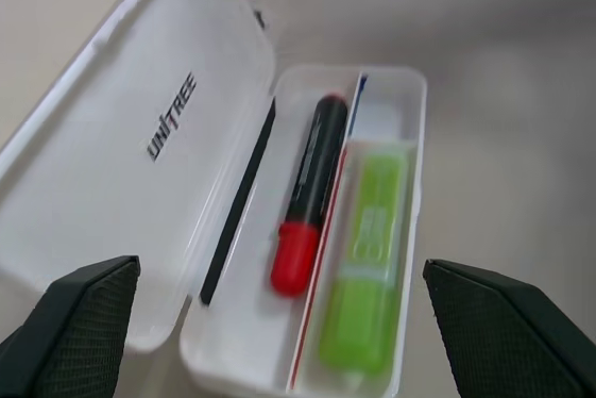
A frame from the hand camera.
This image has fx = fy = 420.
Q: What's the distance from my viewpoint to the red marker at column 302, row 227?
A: Estimated at 200 millimeters.
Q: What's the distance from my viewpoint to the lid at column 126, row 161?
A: Estimated at 170 millimeters.
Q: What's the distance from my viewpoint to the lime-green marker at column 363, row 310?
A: Estimated at 170 millimeters.
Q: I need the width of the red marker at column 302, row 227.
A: About 17 millimeters across.
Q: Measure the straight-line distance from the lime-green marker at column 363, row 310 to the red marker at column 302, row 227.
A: About 50 millimeters, straight-line.
